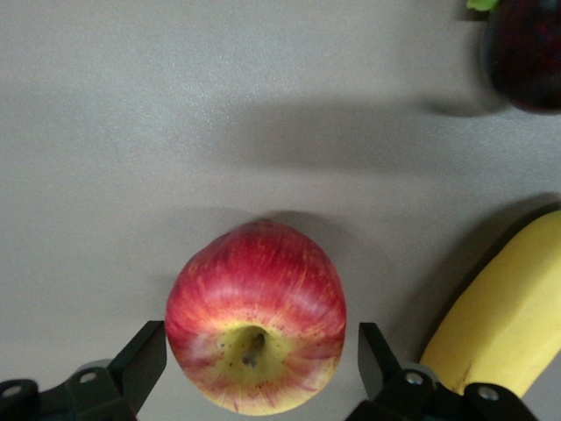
[request] Could you check if the banana is closer to the camera than 0.06 metres? Answer yes or no. Don't guess: give 'skip' if it isn't shown.
[reply] no
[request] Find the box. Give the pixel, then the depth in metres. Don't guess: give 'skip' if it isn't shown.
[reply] skip
